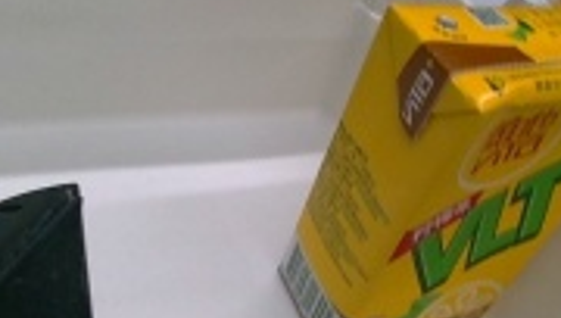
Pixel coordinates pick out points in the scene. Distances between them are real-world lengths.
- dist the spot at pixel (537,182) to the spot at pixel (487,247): 3 centimetres
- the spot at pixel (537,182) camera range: 18 centimetres
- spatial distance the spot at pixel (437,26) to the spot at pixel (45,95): 15 centimetres
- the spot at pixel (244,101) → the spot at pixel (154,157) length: 5 centimetres
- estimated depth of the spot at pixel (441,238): 18 centimetres
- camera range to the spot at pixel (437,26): 16 centimetres
